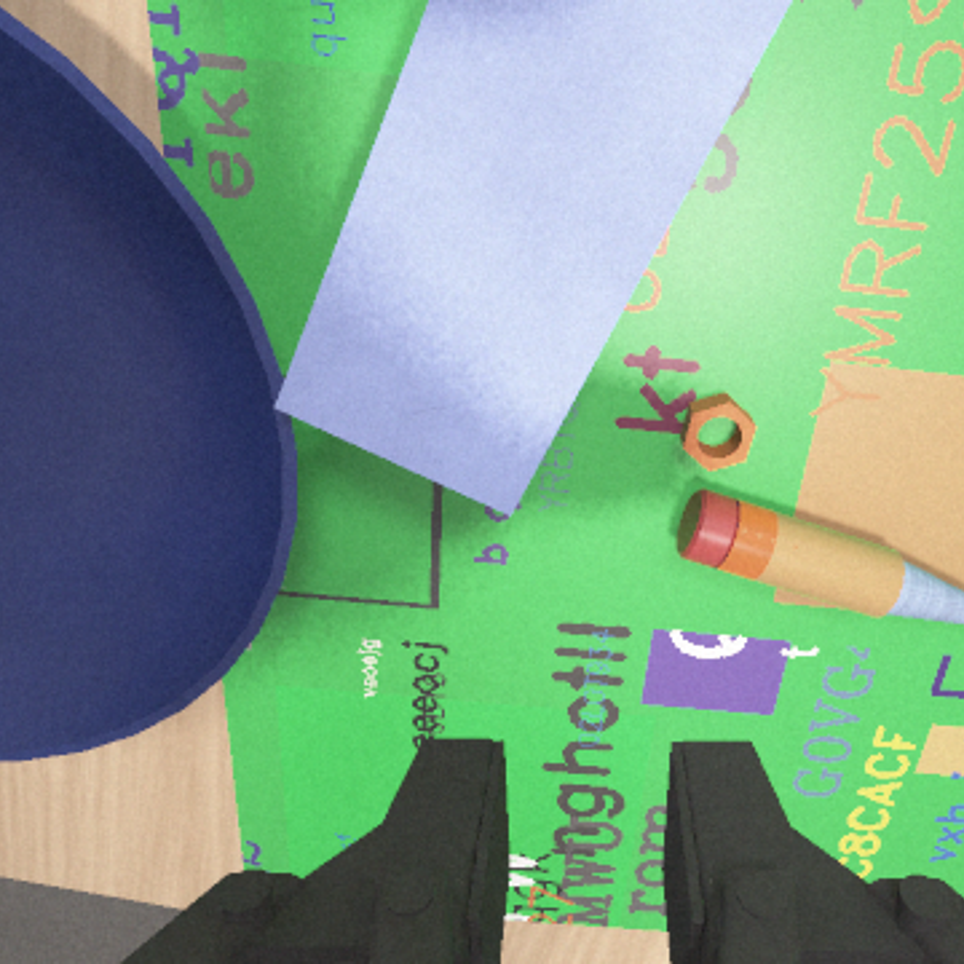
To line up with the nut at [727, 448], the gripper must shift right.
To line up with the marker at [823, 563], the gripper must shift right.
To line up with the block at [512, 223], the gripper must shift left.
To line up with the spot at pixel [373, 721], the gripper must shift left.
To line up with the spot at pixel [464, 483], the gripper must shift left.
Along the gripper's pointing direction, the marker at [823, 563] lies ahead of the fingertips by 9.7 centimetres.
